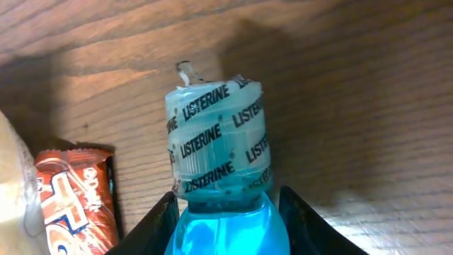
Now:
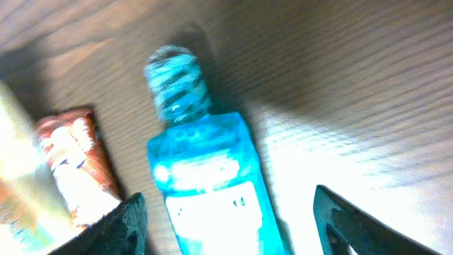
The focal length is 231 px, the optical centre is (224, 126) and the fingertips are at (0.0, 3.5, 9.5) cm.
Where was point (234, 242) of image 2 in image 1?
out of view
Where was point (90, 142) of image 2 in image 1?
[97, 201]
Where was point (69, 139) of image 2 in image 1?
[72, 192]
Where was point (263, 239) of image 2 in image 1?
out of view
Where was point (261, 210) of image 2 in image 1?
out of view
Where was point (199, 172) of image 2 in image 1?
out of view
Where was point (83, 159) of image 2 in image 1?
[82, 223]
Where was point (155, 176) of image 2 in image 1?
out of view
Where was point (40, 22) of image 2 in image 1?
[70, 30]
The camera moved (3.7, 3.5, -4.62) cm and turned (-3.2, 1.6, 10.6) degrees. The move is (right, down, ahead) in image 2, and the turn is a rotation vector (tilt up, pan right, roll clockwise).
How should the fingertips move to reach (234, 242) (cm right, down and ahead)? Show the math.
Same point in image 1: out of view, so can't triangulate
Depth ≈ 12.8 cm
Right of the camera = (x − centre x) × depth ÷ focal length = (234 − 224) × 12.8 ÷ 231 = 0.6 cm
Down from the camera = (y − centre y) × depth ÷ focal length = (242 − 126) × 12.8 ÷ 231 = 6.4 cm
Offset = (right, down, depth) − fingertips = (0.6, 6.4, 12.8) − (0.0, 3.5, 9.5) = (0.6, 2.9, 3.3) cm
Would the fingertips close on that exact spot? no
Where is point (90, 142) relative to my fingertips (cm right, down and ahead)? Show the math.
Same point in image 1: (97, 201)
Lens distortion: small
Corrected for the turn = (97, 201) rotated by (3.2, -1.6, -10.6) degrees = (106, 210)
Parallax in y = 210 − 142 = 68 px
Pixels from centre = 210 − 126 = 84 px
Depth = (focal length × move down − pixels from centre × move ahead) ÷ parallax = (231 × 3.5 − 84 × (-4.62)) ÷ 68 = (808.5 − (-388.08)) ÷ 68 = 1196.58 ÷ 68 = 17.6 cm
Right of the camera = (x − centre x) × depth ÷ focal length = (90 − 224) × 17.6 ÷ 231 = -10.2 cm
Down from the camera = (y − centre y) × depth ÷ focal length = (142 − 126) × 17.6 ÷ 231 = 1.2 cm
Offset = (right, down, depth) − fingertips = (-10.2, 1.2, 17.6) − (0.0, 3.5, 9.5) = (-10.2, -2.3, 8.1) cm
Would the fingertips close on that exact spot? no
